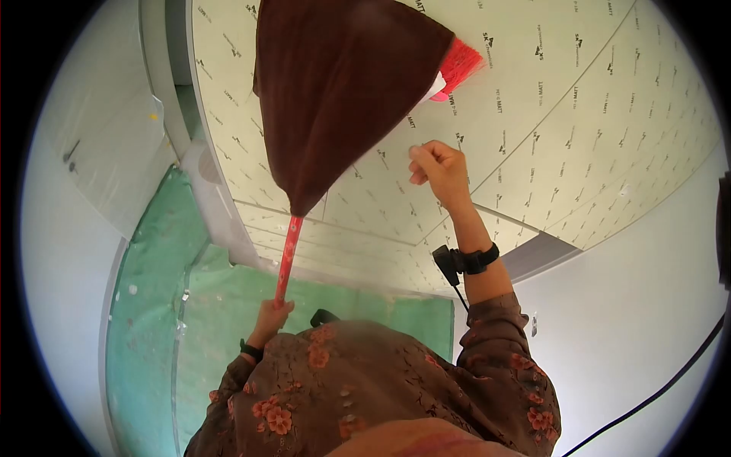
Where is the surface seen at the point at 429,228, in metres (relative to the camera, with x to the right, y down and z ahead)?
(0.177, -0.013, 0.789)

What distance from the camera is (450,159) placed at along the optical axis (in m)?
0.319

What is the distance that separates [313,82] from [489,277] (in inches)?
15.57

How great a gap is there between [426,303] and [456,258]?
1.286 m

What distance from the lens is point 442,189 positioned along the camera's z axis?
32.4 cm

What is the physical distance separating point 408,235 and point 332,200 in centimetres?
30.4

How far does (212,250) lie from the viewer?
4.144ft

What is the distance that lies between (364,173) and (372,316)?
1113 millimetres

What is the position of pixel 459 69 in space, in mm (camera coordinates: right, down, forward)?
(121, -239, 268)

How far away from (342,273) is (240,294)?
0.690m

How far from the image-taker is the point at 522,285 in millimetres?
1020

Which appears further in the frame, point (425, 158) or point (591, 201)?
point (591, 201)

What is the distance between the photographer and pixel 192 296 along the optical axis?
1.124 m

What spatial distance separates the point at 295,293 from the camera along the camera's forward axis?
139.0cm

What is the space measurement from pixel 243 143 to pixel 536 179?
77.0 cm

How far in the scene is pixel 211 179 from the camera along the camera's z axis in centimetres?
77.6

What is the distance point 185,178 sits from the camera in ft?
4.337

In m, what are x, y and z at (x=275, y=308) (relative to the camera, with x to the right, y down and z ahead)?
(-0.229, 0.171, 0.469)

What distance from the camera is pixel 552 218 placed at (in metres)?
0.617
